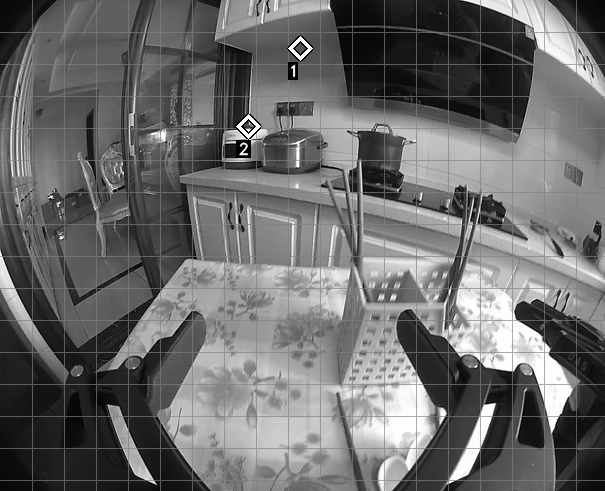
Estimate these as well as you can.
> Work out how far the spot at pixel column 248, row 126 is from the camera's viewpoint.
1126mm.
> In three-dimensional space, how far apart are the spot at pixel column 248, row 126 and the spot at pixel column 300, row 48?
637mm.
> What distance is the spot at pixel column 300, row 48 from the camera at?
1042mm.
